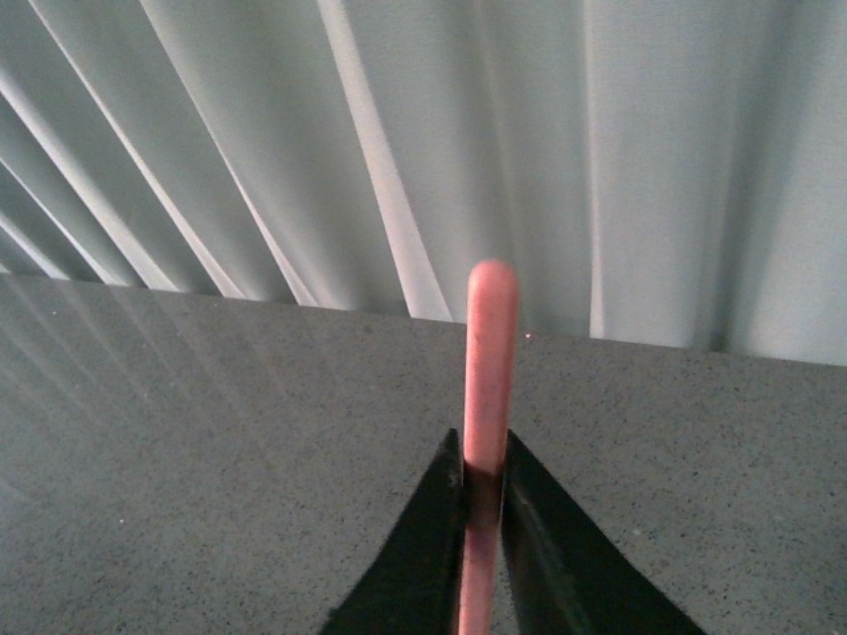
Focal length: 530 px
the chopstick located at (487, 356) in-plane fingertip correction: 0 inches to the right, then 1 inch up
